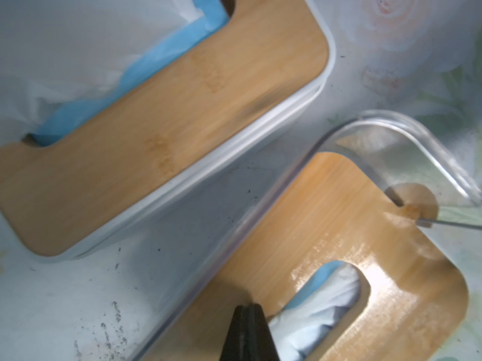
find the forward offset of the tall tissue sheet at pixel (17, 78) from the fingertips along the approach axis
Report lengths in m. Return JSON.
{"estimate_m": 0.028}
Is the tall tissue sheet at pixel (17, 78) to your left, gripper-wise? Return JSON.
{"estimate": true}
